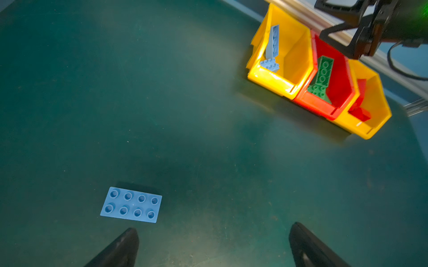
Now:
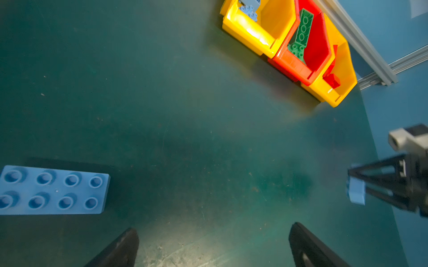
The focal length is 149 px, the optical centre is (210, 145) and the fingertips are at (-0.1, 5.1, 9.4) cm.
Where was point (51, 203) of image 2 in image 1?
[130, 212]
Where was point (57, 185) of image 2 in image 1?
[134, 201]
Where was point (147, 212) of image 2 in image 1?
[184, 226]
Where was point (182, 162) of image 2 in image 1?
[211, 189]
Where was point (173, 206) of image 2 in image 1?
[202, 224]
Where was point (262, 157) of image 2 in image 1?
[282, 188]
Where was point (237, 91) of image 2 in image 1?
[259, 129]
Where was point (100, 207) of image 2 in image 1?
[156, 218]
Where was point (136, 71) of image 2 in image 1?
[181, 120]
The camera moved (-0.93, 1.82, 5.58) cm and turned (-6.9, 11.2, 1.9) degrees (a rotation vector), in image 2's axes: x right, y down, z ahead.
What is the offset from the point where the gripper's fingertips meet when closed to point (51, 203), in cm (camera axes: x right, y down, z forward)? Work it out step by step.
Match in image 1: (130, 212)
Lens distortion: small
With the camera's turn undone = (130, 212) rotated by (6.9, -11.2, -1.9) degrees = (95, 202)
Shift in x = 95 - 51 = 44 px
Pixels from centre = 95 - 210 = -115 px
Depth = (focal length * move right - pixels from centre * move ahead) / shift = (149 * (-0.93) - (-115) * 5.58) / 44 = (-138.57 - (-641.7)) / 44 = 503.13 / 44 = 11.4 cm
Right of the camera ≈ -12.2 cm
Down from the camera ≈ 4.1 cm
From the fingertips = (right, down, depth) - fingertips = (-12.2, 4.1, 11.4) - (-0.1, 5.1, 9.4) = (-12.1, -1.0, 2.0) cm
Would the fingertips close on that exact spot? no
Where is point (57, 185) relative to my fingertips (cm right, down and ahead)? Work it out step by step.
Match in image 1: (134, 201)
Lens distortion: small
With the camera's turn undone = (134, 201) rotated by (6.9, -11.2, -1.9) degrees = (99, 190)
Shift in x = 99 - 57 = 42 px
Pixels from centre = 99 - 210 = -111 px
Depth = (focal length * move right - pixels from centre * move ahead) / shift = (149 * (-0.93) - (-111) * 5.58) / 42 = (-138.57 - (-619.38)) / 42 = 480.81 / 42 = 11.4 cm
Right of the camera ≈ -11.7 cm
Down from the camera ≈ 2.8 cm
From the fingertips = (right, down, depth) - fingertips = (-11.7, 2.8, 11.4) - (-0.1, 5.1, 9.4) = (-11.6, -2.3, 2.0) cm
Would the fingertips close on that exact spot? no
